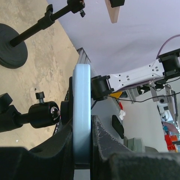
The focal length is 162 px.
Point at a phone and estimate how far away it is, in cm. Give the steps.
Position in the image: (82, 93)
Edges: (81, 63), (81, 163)
Size in the image = 163 − 63 = 100 px
True size ≈ 6.8 cm
Depth = focal length × true size ÷ size in the image = 162 × 6.8 ÷ 100 = 11.0 cm
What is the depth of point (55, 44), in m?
0.616
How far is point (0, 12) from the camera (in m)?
0.408
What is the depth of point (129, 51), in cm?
82.0
